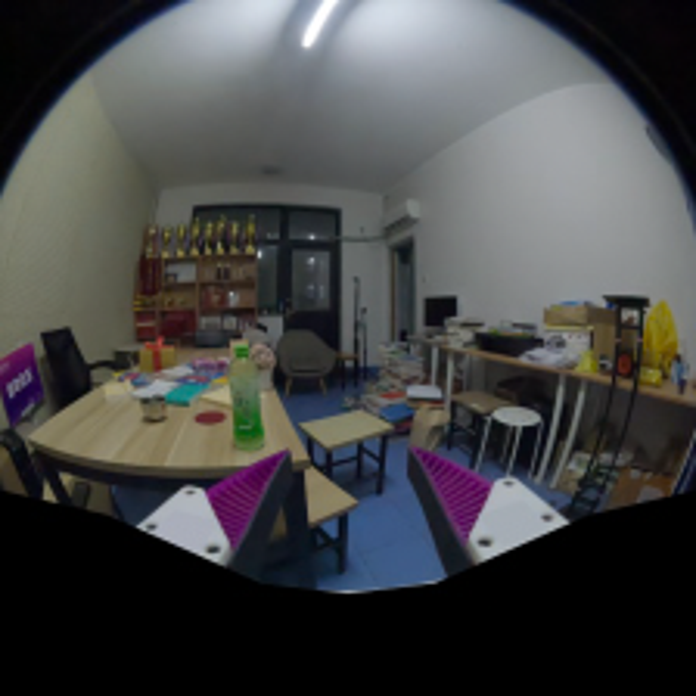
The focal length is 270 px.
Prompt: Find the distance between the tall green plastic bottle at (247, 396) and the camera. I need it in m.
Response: ~0.491 m

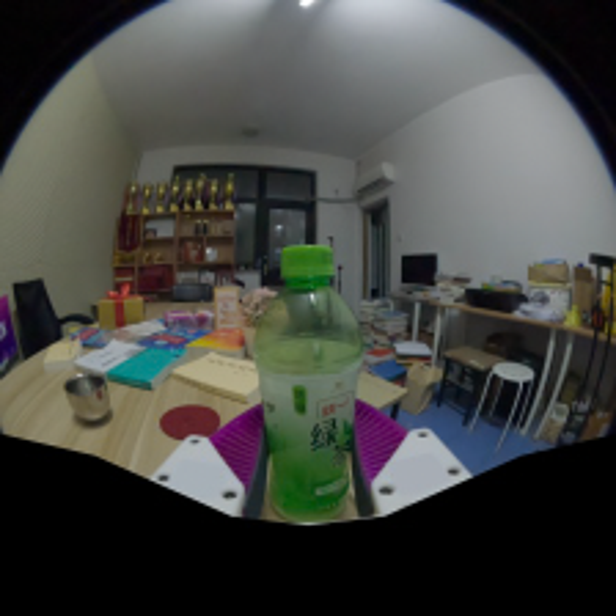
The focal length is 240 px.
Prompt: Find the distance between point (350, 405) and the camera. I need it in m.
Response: ~0.110 m

